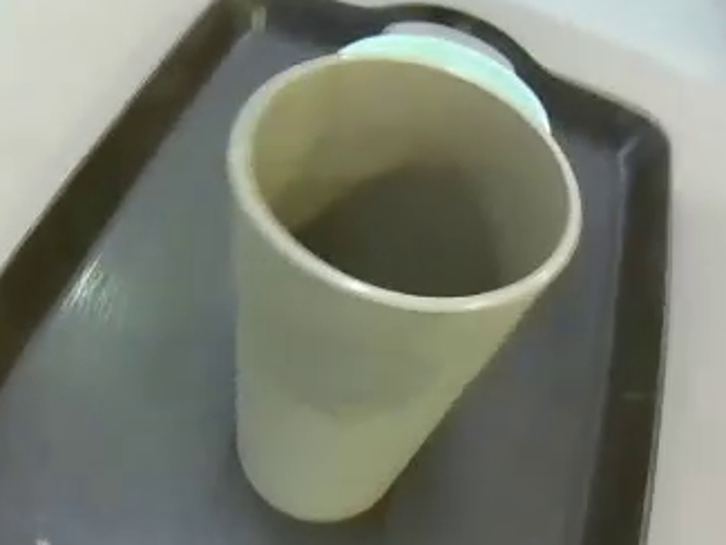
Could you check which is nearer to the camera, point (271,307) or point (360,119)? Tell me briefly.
Closer: point (271,307)

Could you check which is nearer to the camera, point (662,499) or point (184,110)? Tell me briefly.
Closer: point (662,499)

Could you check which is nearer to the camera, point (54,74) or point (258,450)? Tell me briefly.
Closer: point (258,450)

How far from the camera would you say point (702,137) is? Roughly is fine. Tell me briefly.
It's 525 millimetres away.

